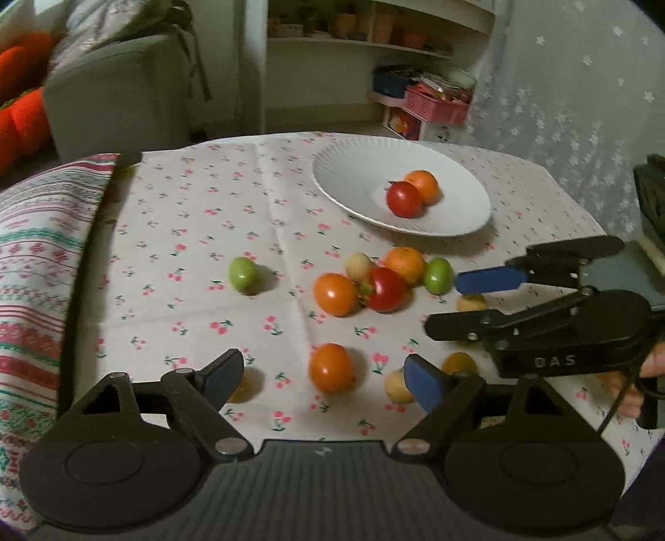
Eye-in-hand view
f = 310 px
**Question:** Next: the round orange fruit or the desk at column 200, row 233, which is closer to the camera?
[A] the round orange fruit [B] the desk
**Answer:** [A] the round orange fruit

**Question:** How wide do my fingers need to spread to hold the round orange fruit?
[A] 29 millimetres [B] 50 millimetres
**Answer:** [A] 29 millimetres

